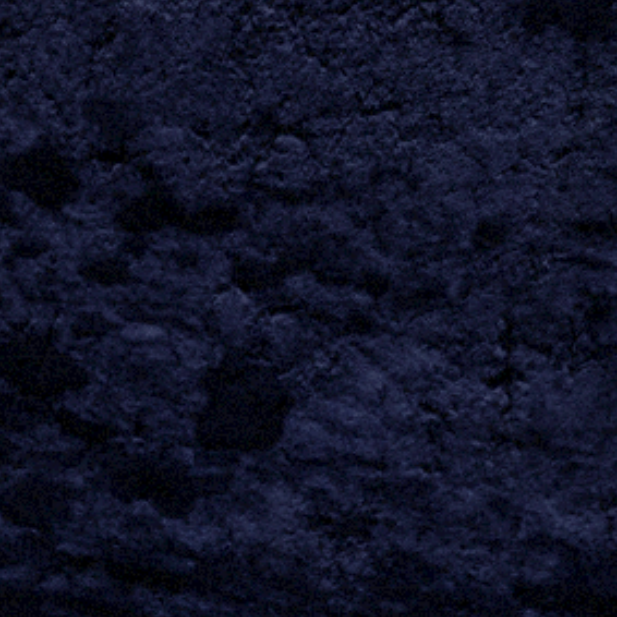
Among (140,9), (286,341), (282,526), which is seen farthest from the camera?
(282,526)

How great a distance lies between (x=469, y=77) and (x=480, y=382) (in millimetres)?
679

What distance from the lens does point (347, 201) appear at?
154 centimetres

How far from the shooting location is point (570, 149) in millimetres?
1450

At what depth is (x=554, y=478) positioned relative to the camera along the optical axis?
166 cm

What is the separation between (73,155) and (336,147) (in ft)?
1.99

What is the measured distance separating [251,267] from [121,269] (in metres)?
0.32

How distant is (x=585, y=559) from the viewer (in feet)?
5.62

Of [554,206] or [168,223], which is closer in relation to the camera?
[554,206]

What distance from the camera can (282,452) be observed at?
5.69ft

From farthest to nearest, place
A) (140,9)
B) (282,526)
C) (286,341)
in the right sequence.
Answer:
(282,526), (286,341), (140,9)

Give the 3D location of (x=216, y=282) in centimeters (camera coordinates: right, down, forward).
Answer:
(-21, -6, 163)

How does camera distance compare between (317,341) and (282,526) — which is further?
(282,526)

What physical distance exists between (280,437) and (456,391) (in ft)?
1.45

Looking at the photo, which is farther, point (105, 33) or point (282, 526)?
point (282, 526)

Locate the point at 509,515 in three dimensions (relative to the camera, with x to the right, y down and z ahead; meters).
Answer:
(0.49, 0.50, 1.71)

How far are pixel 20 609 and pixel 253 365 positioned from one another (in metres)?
1.02

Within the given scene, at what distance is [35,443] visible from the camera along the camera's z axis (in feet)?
5.96

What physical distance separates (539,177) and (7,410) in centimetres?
141

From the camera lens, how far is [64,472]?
6.01 feet

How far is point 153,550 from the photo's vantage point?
1.87 m

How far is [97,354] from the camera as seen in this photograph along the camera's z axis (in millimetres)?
1723

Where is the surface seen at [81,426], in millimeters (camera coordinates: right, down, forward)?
(-579, 297, 1786)
